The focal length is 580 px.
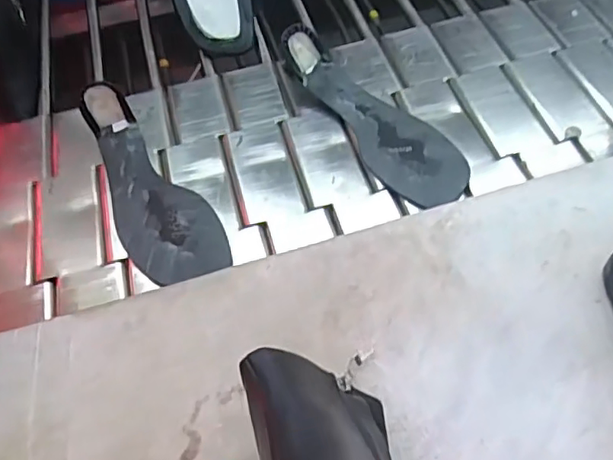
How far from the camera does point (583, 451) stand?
0.356 metres

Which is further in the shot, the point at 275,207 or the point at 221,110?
the point at 221,110

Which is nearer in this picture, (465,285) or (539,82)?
(465,285)

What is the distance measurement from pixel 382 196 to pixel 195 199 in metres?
0.177

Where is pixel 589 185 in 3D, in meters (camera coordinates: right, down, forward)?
(0.231, -0.036, 0.474)

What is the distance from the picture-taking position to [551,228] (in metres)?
0.448

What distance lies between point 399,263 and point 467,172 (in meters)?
0.161

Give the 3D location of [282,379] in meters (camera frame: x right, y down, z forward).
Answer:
(-0.013, 0.079, 0.307)

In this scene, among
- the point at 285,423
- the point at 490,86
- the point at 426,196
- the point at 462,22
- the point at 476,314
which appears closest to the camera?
the point at 285,423

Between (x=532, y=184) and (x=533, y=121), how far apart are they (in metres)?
0.148

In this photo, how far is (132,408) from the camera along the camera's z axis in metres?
0.391

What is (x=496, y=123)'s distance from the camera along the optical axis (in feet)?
1.972

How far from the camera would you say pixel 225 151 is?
599 millimetres

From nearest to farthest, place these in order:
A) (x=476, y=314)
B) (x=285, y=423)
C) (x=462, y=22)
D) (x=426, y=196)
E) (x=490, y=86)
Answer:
(x=285, y=423), (x=476, y=314), (x=426, y=196), (x=490, y=86), (x=462, y=22)

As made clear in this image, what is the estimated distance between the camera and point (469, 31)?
0.688 metres

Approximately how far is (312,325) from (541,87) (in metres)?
0.395

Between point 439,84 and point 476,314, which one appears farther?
point 439,84

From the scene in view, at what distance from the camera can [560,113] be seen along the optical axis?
1.985 ft

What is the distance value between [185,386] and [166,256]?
154 mm

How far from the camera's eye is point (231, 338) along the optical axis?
0.419 metres

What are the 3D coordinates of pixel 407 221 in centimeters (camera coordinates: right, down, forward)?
(8.1, -0.7, 46.5)

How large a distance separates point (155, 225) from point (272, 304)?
16.8 cm

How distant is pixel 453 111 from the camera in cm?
62.4
